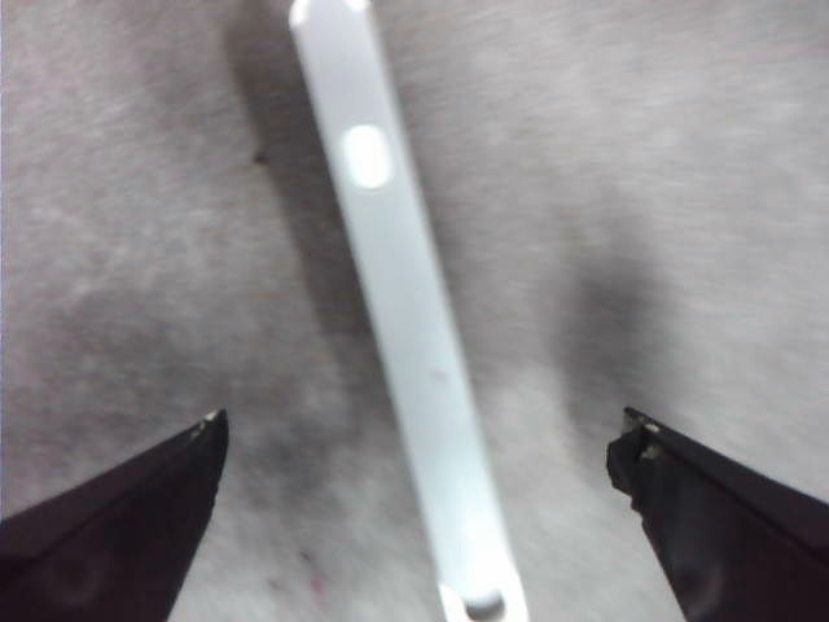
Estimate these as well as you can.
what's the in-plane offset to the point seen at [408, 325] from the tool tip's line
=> left by 0.4 cm, up by 1.3 cm
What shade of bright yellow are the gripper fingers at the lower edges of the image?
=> The gripper fingers are not yellow; they are dark and nearly black.
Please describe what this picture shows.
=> A long, narrow, pale grey strip with a hole near its lower end extends across a mottled grey surface, with two dark gripper fingers on either side of it.
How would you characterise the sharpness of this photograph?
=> Soft and somewhat blurry
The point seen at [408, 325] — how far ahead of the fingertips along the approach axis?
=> 3.0 cm
